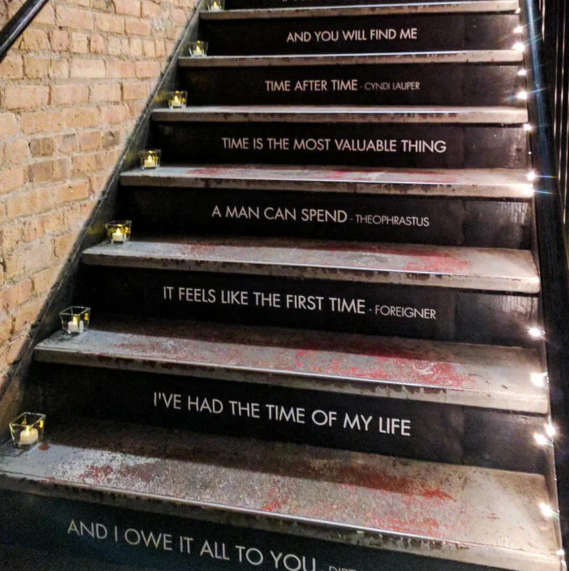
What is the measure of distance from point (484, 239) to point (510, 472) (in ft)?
2.44

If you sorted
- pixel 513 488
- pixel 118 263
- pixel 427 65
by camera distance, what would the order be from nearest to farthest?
pixel 513 488
pixel 118 263
pixel 427 65

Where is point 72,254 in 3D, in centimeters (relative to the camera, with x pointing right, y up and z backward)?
(-65, 9, -202)

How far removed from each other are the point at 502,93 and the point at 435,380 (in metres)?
1.28

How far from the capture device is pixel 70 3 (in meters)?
1.96

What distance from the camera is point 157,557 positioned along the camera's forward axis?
155cm

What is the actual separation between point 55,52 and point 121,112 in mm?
405

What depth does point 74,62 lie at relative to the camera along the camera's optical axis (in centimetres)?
198

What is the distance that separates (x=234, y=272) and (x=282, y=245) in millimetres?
228

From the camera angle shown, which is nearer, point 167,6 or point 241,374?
point 241,374

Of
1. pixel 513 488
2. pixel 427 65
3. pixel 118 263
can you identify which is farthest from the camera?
pixel 427 65

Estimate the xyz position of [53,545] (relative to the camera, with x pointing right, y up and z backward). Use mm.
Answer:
(-560, -630, -1616)

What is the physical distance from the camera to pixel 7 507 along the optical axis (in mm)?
1625

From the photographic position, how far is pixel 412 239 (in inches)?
82.1

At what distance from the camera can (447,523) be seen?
1.39 metres

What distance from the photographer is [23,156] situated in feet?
5.76

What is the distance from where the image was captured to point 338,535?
1.39 metres

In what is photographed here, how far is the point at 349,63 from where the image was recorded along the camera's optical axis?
2.52 m

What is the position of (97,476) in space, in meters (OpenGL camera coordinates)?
(-0.44, -0.45, -1.58)

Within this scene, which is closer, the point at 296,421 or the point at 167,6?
the point at 296,421

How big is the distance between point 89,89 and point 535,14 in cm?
132

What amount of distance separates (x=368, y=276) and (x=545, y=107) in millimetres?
636

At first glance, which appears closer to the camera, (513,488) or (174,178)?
(513,488)
